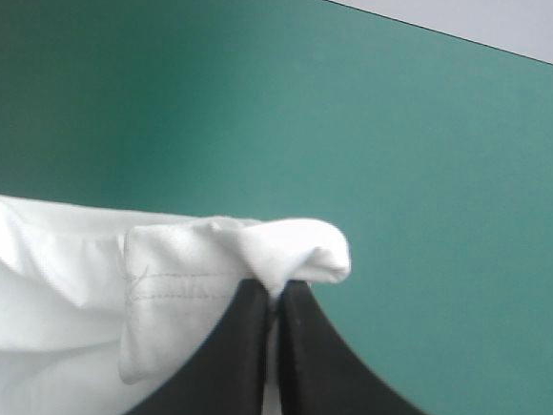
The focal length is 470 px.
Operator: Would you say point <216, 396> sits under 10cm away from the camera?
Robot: yes
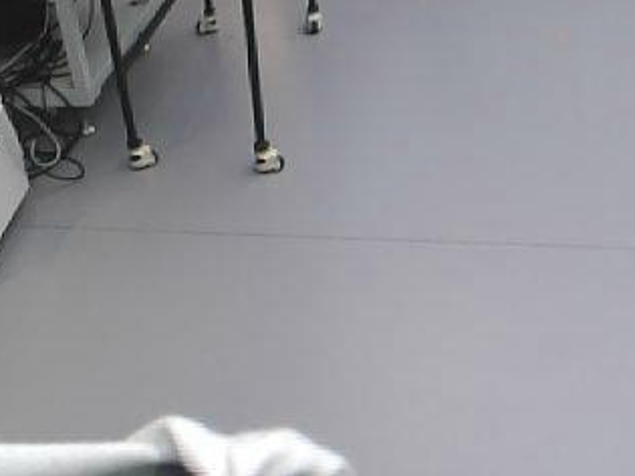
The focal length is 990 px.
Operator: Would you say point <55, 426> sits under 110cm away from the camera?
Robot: no
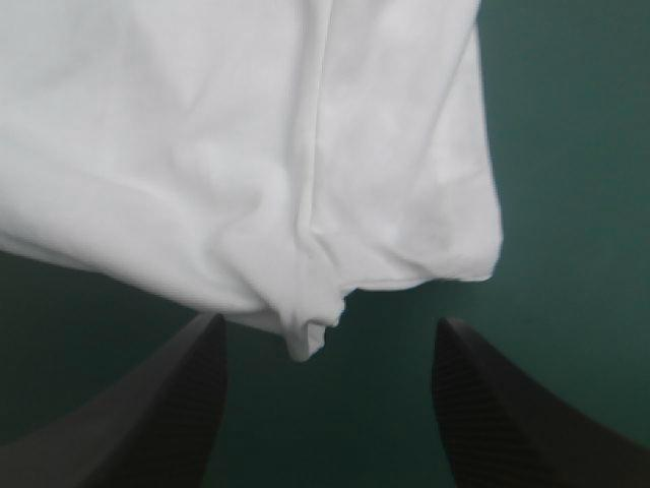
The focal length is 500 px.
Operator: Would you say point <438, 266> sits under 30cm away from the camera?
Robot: yes
